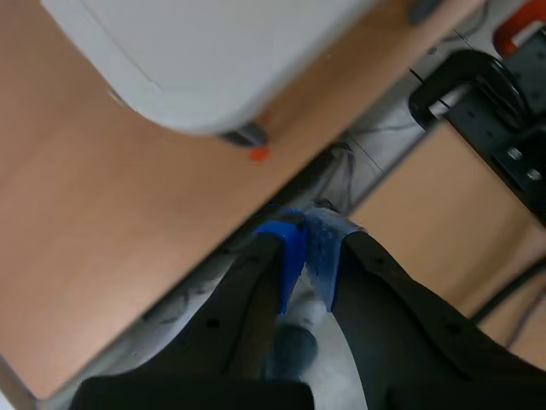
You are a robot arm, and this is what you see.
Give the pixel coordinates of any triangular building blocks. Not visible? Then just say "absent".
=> absent
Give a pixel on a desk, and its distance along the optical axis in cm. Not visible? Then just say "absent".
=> (128,179), 45.5 cm
